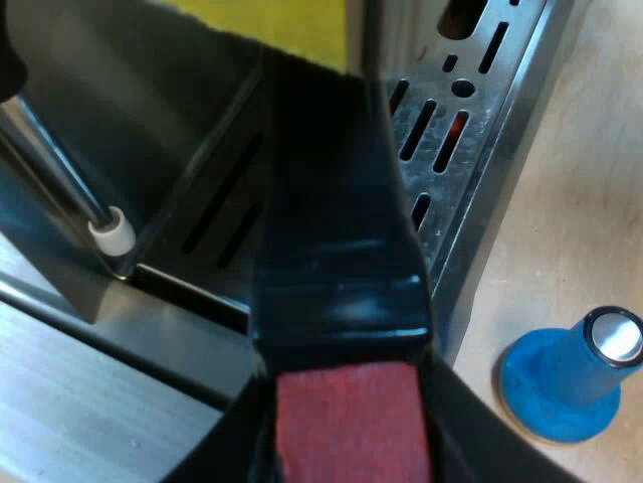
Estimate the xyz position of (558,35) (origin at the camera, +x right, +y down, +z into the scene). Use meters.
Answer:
(0.114, -0.110, 0.306)

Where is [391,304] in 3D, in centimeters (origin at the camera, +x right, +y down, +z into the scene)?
(0.8, 0.6, 8.2)

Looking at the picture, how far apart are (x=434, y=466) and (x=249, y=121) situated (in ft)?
0.73

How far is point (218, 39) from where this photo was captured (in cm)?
25.0

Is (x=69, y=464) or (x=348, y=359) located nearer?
(x=348, y=359)

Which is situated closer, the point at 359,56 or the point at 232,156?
the point at 359,56

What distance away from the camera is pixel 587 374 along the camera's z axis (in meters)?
0.23

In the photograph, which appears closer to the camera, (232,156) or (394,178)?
(394,178)

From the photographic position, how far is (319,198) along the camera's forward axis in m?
0.09

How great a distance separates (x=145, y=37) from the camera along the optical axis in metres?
0.20

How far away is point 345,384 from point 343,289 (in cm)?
1.3

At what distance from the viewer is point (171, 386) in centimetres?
22.6

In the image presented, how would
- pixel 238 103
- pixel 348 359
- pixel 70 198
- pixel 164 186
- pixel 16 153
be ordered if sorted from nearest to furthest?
pixel 348 359
pixel 16 153
pixel 70 198
pixel 164 186
pixel 238 103

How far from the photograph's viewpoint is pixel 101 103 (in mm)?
195

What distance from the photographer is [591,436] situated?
0.26m

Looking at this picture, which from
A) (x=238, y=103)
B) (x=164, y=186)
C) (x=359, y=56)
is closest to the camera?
(x=359, y=56)

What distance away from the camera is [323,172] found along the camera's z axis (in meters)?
0.10

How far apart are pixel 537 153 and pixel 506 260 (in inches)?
2.81

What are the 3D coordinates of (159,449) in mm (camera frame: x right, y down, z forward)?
(-60, 67, 215)

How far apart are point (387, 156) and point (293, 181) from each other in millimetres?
16

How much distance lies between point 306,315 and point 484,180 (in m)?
0.20

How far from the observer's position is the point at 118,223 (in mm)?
211

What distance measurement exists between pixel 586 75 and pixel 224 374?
0.28 metres
